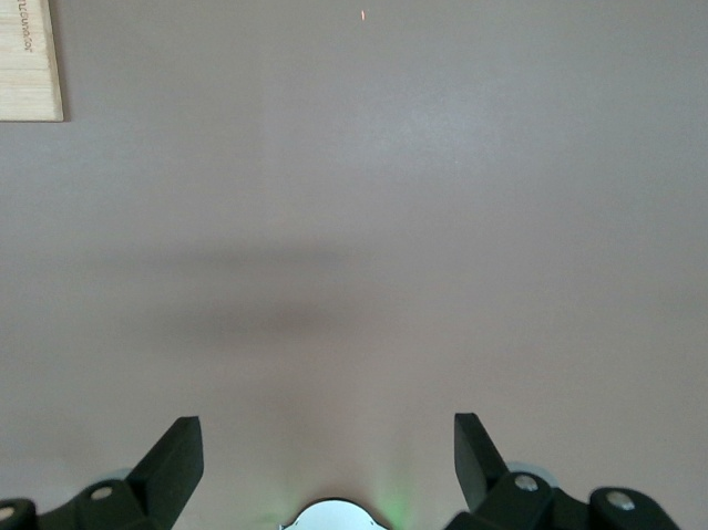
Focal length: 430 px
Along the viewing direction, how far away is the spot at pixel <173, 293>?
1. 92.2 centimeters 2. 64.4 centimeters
2.
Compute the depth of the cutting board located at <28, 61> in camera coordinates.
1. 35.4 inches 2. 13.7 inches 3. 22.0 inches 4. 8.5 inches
3.
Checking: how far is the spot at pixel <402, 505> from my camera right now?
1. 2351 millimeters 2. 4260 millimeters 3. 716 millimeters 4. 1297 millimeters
3.
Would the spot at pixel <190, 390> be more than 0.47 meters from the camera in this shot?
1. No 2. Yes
2.
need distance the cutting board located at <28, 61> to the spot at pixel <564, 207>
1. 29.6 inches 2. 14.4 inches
1.
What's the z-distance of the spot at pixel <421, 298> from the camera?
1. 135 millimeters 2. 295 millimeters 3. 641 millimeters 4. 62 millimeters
3.
